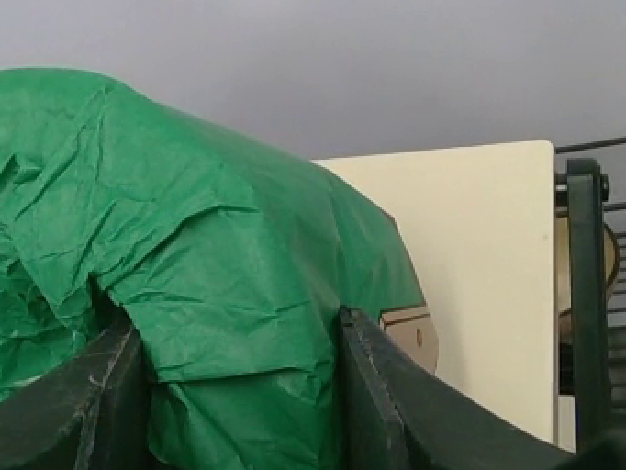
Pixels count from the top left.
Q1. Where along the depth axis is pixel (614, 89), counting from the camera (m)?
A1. 0.567 m

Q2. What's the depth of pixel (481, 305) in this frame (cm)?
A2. 26.4 cm

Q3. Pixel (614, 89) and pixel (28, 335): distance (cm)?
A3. 53.3 cm

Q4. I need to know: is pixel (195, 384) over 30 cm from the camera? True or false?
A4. false

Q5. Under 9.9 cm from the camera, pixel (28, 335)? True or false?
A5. false

